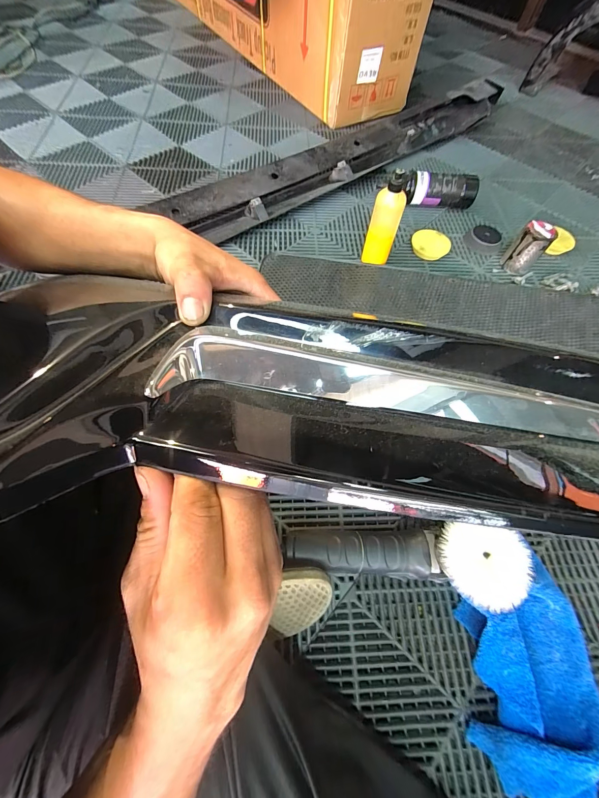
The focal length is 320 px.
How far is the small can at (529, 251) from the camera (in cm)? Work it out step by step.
Edge pixels: (548, 222), (507, 272)
Real size ~ 16.3 cm
Size in pixels = sqrt((548 - 507)**2 + (272 - 222)**2) = 65 px
Distance = focal length * real size / size in pixels = 320 * 16.3 / 65 = 80.2 cm
